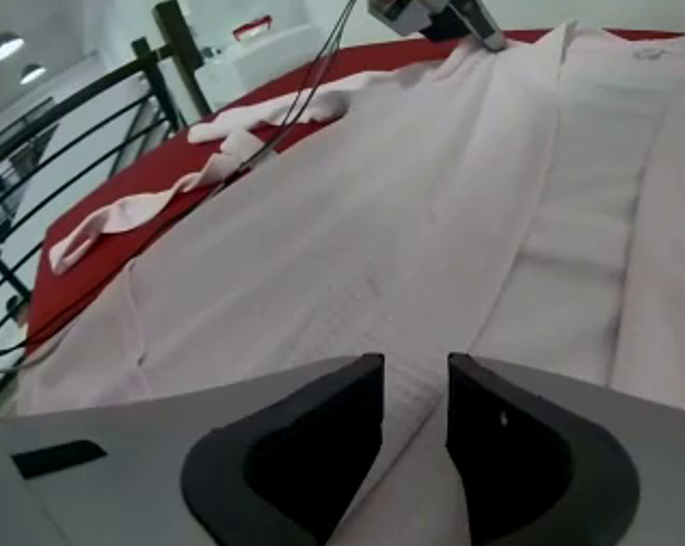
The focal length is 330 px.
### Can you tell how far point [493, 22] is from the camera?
The camera is 28.3 cm from point [493, 22].

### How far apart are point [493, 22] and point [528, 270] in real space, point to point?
About 34.7 cm apart.

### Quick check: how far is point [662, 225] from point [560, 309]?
Roughly 6.8 cm.

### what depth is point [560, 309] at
The depth is 11.1 cm.

